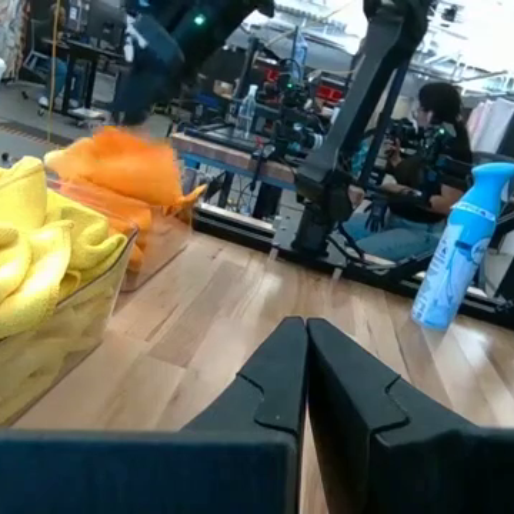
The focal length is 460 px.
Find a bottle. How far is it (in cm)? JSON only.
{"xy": [457, 244], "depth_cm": 62.1}
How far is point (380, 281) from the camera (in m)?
0.765
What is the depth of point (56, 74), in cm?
434.6
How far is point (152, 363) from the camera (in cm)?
40.7
